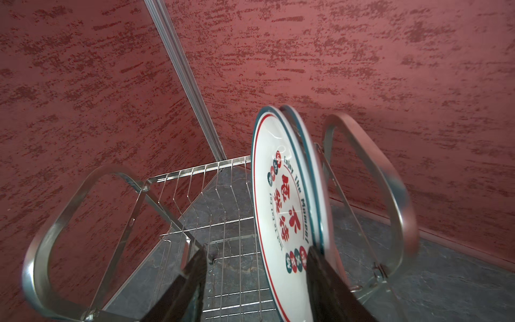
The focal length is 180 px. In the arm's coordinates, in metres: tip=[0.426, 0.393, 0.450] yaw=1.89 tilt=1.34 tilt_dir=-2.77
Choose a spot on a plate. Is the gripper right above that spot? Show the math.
Plate: at (281, 181)
Where the gripper would land: (279, 315)
Error right in the picture ≈ 0.020 m
Error up in the picture ≈ 0.078 m
Picture right, in the arm's axes = (cos(yaw), sin(yaw)) = (cos(1.89), sin(1.89)) = (-0.314, 0.949)
Picture up, in the arm's axes = (-sin(yaw), cos(yaw)) = (-0.949, -0.314)
Move = error right × picture right + error up × picture up = 0.020 × (-0.314, 0.949) + 0.078 × (-0.949, -0.314) = (-0.080, -0.006) m
Target = tip + move = (0.426, 0.393) + (-0.080, -0.006) = (0.346, 0.387) m
Distance to move = √((-0.080)² + (-0.006)²) = 0.080 m
Lined up (within 0.02 m)? 0.080 ≥ 0.02, so no
